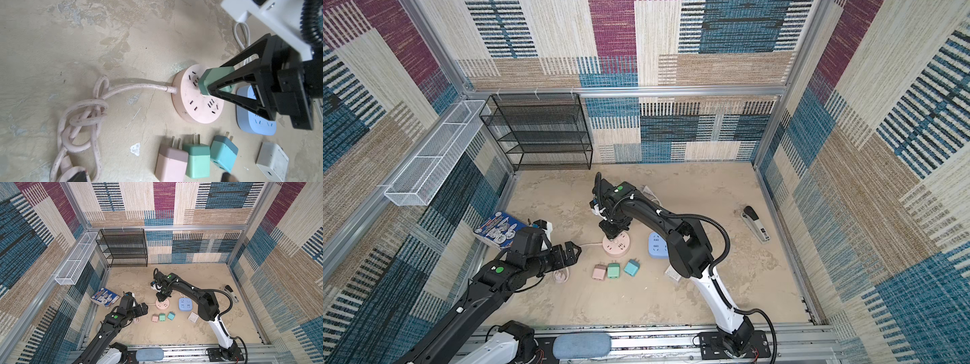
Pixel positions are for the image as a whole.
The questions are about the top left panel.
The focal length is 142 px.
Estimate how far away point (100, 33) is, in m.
0.227
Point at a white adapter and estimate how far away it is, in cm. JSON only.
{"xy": [272, 161], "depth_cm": 29.6}
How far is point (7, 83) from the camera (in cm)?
17.0
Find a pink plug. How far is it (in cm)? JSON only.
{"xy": [170, 165], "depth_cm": 20.6}
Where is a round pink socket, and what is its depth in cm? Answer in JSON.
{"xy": [197, 108], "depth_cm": 24.2}
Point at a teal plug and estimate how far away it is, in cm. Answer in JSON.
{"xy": [223, 154], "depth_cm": 25.1}
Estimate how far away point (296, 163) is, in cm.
38.2
